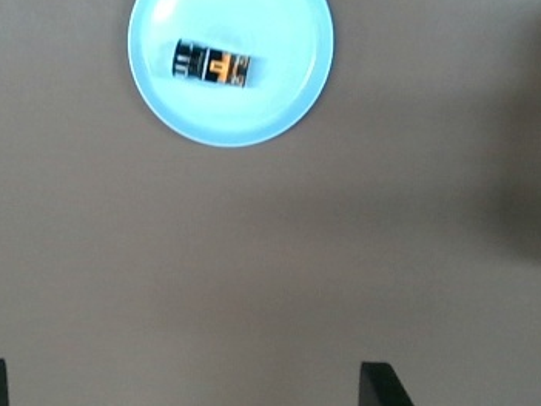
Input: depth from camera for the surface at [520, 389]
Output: approximately 67 centimeters
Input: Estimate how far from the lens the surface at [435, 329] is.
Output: approximately 64 centimeters
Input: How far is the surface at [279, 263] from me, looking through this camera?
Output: approximately 61 centimeters
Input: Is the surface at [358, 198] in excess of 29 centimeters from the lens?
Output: yes
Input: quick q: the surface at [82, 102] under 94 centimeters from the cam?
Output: yes
